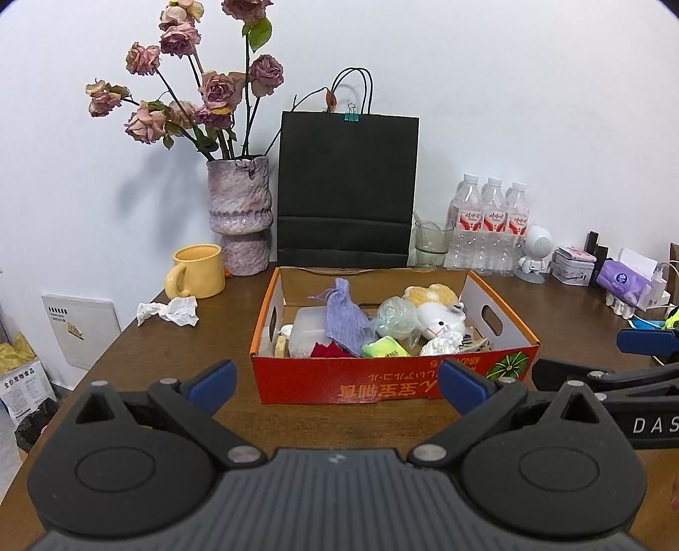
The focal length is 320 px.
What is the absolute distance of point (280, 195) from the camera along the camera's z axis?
56.5 centimetres

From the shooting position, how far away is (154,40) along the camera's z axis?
1.598 ft

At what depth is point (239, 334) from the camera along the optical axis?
1.490 feet

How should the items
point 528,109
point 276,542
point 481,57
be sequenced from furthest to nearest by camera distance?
1. point 528,109
2. point 481,57
3. point 276,542

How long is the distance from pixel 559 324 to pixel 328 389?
467mm

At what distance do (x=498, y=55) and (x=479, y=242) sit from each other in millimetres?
457

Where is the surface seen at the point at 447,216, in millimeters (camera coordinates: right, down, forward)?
(253, -158, 693)

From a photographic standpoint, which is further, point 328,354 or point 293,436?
point 328,354

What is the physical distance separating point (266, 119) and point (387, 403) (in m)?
0.594

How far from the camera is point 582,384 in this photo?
7.6cm

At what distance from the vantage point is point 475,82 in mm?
551

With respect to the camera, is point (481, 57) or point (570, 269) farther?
point (570, 269)

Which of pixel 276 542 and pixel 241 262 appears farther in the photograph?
pixel 241 262

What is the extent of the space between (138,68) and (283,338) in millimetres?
524

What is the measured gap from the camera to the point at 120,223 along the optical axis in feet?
2.314

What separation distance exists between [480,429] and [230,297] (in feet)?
1.782

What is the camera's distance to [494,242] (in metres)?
0.663

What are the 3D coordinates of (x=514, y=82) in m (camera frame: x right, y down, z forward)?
(0.411, -0.470, 0.539)

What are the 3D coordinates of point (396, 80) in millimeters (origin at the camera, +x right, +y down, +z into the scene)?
(123, -432, 563)

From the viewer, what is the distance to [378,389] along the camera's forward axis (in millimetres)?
325

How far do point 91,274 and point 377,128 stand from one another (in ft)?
2.986

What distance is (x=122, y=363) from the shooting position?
36.6 centimetres

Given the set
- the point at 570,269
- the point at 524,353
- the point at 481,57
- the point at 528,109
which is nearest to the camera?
the point at 524,353
